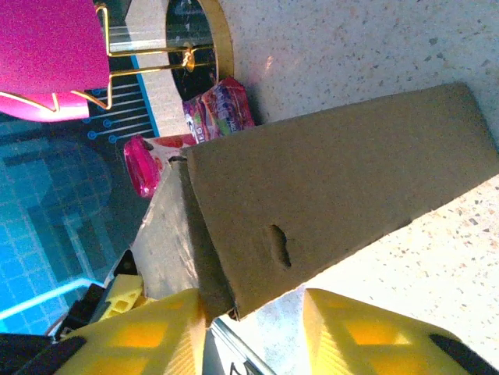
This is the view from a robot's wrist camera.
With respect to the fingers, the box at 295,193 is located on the right.
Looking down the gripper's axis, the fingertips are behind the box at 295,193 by 2 cm.
